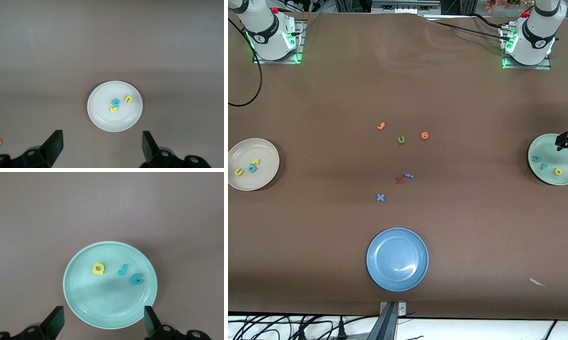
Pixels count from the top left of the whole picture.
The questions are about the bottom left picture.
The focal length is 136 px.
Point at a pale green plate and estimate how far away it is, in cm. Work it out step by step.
Location: (110, 317)
Opposite edges: (82, 320), (137, 249)
Size in pixels = sqrt((137 - 82)^2 + (320 - 249)^2) = 90 px
Physical size ≈ 19.6 cm
Depth = focal length * physical size / size in pixels = 136 * 19.6 / 90 = 29.6 cm
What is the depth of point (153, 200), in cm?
27.3
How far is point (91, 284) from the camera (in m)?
0.31
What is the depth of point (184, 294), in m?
0.31
